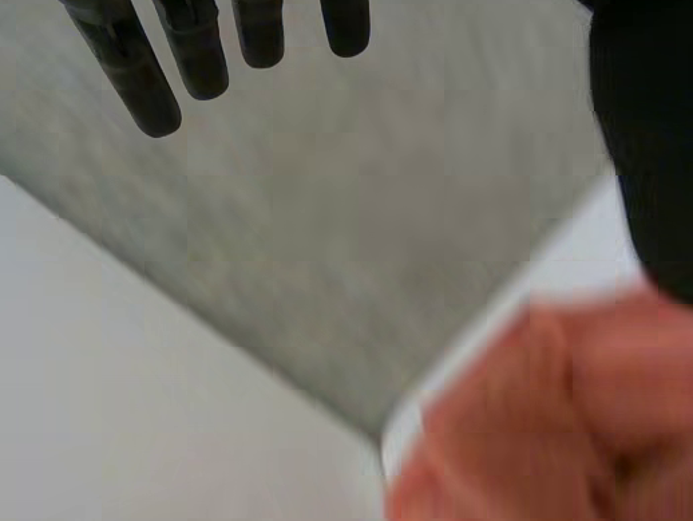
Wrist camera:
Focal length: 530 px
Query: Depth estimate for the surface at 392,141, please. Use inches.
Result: 21.0 inches
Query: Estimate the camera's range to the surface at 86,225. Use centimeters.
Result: 53.3 centimeters
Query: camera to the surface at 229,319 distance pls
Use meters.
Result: 0.569 meters
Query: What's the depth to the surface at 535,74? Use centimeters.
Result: 52.4 centimeters
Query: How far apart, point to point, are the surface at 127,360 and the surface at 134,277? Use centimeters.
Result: 11.0 centimeters
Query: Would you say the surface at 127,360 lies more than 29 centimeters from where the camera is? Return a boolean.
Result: true
